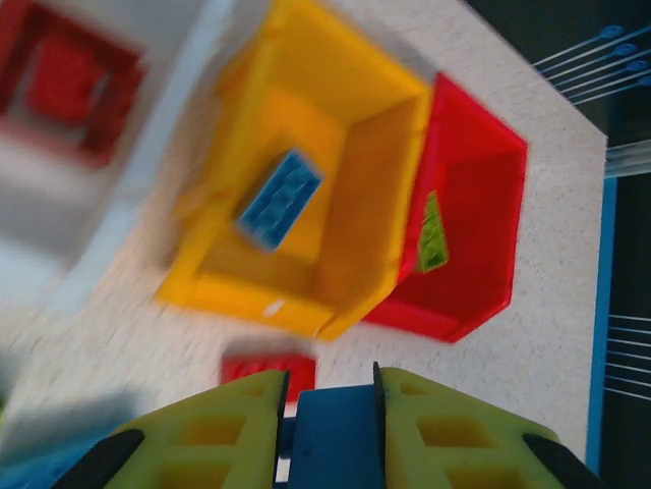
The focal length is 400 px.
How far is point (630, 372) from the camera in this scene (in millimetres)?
576

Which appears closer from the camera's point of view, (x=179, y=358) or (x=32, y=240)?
(x=32, y=240)

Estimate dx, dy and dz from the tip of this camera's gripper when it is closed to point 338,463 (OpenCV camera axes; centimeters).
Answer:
(0.1, 0.7, -2.0)

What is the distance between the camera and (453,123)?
31.3 cm

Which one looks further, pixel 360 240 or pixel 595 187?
pixel 595 187

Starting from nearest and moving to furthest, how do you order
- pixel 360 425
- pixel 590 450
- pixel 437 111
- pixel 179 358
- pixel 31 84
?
pixel 360 425 < pixel 31 84 < pixel 179 358 < pixel 437 111 < pixel 590 450

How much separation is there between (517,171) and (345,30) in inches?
7.51

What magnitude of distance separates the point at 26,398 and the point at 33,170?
116 mm

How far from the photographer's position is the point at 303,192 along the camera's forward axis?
0.270 m

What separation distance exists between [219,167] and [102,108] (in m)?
0.079

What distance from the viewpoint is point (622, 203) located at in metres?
0.642

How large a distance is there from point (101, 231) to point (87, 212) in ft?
0.248

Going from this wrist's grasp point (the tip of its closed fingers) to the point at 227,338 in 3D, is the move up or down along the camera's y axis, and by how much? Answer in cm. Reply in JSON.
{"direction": "down", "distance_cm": 2.8}

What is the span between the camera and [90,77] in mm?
190

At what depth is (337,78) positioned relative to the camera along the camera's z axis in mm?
260

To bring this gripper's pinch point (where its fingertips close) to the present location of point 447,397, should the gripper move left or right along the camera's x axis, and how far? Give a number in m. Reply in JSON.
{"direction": "right", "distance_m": 0.021}

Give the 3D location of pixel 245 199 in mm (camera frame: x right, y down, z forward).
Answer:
(-51, -29, 255)

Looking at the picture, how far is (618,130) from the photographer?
59.6 centimetres

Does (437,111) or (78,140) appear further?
(437,111)

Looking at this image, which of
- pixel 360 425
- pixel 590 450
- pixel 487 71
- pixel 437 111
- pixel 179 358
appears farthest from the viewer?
pixel 590 450

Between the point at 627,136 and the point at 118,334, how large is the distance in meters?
0.733

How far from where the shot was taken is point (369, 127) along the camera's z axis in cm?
29.4

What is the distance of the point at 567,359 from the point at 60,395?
0.558m

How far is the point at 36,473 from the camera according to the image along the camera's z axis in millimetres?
184

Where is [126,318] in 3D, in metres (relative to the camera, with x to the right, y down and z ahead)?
(-0.114, 0.043, 0.226)

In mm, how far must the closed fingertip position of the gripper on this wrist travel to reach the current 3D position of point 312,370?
187

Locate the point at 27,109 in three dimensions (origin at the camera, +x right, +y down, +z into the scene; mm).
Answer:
(-150, -68, 197)
